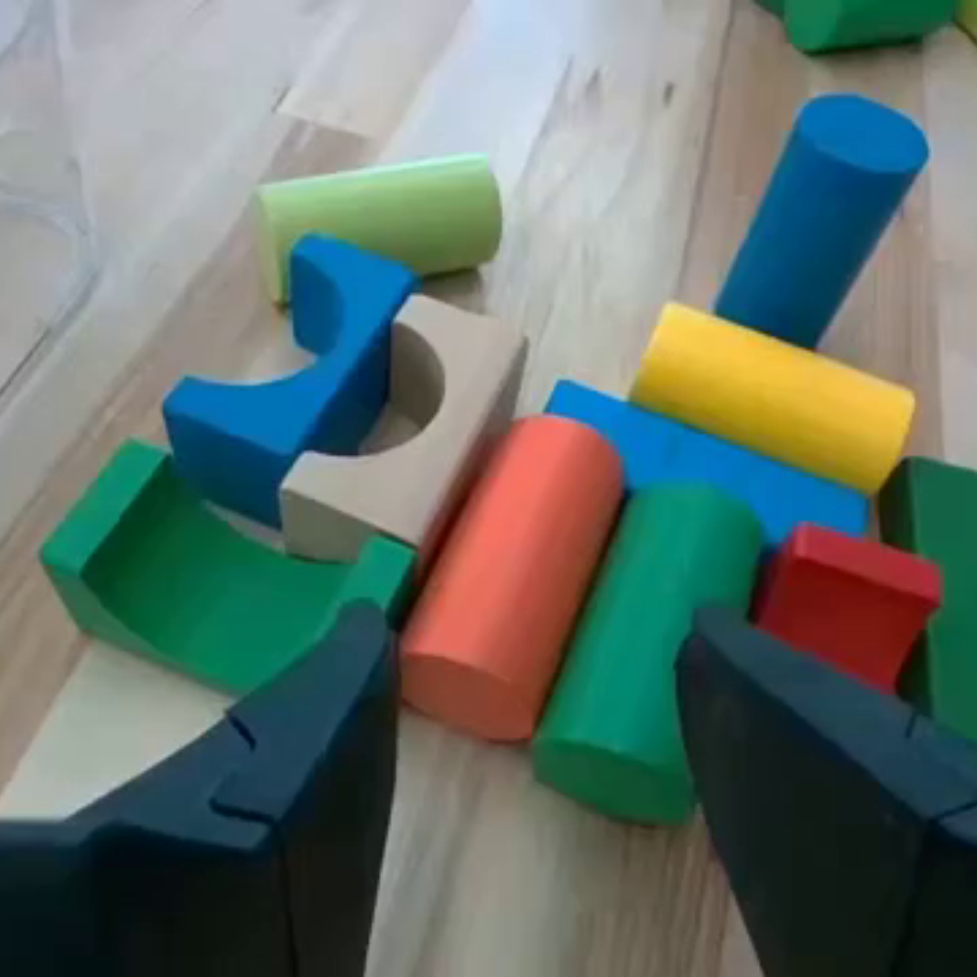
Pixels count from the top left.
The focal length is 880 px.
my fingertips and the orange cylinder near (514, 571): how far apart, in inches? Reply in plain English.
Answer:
Right now, the orange cylinder near (514, 571) is 1.9 inches from the gripper tips.
